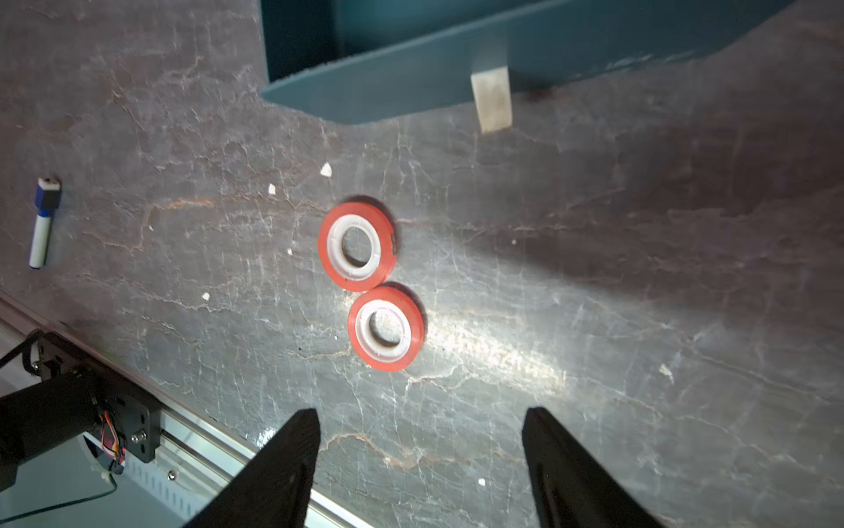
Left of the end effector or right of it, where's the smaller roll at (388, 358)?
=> Left
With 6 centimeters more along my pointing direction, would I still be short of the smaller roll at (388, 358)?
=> Yes
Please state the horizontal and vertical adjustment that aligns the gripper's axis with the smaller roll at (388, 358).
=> Left 2.0 centimeters, down 5.5 centimeters
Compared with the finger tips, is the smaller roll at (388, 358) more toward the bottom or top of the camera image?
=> Top
